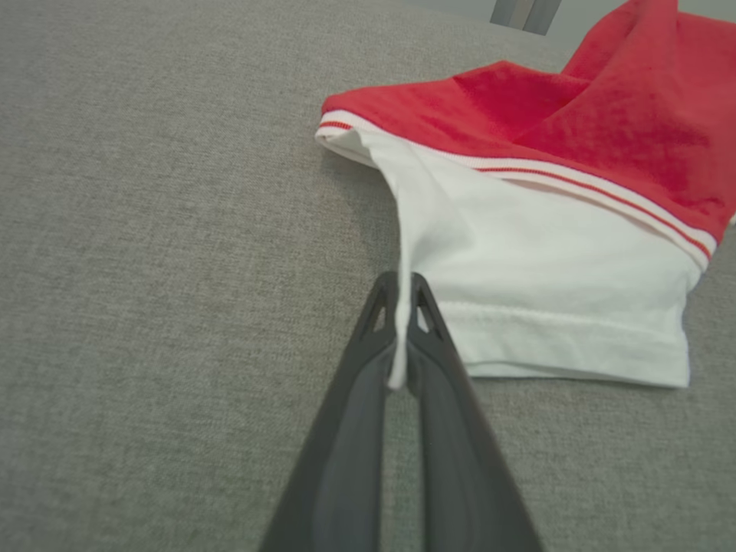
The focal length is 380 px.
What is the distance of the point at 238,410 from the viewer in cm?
11.2

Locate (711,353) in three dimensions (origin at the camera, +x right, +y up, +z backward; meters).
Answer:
(0.135, -0.031, -0.137)

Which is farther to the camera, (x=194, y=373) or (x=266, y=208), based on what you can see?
(x=266, y=208)

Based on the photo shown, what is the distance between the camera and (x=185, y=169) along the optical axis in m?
0.15

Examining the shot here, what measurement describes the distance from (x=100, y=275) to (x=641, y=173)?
212 millimetres

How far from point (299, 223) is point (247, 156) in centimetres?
4.3

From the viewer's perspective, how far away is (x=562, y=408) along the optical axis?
0.12 meters

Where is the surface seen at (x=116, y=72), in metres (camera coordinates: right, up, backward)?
(-0.125, 0.102, -0.184)

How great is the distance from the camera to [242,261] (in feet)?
0.44

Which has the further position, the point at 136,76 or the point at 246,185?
the point at 136,76

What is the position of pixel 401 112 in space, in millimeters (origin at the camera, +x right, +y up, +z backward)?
(14, 71, -159)

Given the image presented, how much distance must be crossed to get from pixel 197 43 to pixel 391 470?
9.28 inches

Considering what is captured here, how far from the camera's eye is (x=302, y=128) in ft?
0.58

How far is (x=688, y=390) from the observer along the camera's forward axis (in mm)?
128

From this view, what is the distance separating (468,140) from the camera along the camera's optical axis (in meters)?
0.15

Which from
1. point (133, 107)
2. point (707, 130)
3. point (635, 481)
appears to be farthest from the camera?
point (133, 107)

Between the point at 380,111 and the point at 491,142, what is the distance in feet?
0.16

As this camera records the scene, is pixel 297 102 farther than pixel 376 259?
Yes

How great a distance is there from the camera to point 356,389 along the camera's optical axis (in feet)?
0.22

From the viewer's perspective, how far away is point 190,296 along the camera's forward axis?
0.417 ft

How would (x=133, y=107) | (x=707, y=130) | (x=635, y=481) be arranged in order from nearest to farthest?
1. (x=635, y=481)
2. (x=707, y=130)
3. (x=133, y=107)

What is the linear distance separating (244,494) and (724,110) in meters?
0.24

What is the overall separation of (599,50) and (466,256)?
0.15m
